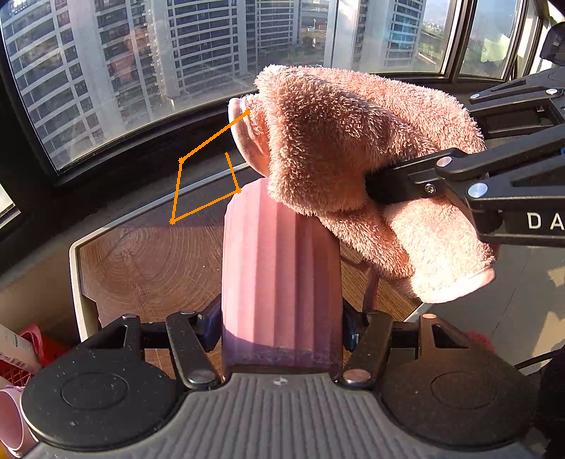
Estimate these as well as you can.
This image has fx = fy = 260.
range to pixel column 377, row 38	0.442 m.
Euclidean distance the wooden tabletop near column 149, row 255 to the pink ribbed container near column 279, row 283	0.201 m.
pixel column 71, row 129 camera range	0.253 m.
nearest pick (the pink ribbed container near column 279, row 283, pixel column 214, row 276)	The pink ribbed container near column 279, row 283.
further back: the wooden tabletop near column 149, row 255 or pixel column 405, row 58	Pixel column 405, row 58.
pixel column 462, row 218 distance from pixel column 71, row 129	0.419 m.
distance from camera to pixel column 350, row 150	0.098 m.
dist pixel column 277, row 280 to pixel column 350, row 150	0.059 m.
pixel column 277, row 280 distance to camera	0.100 m.
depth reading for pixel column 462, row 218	0.086 m.
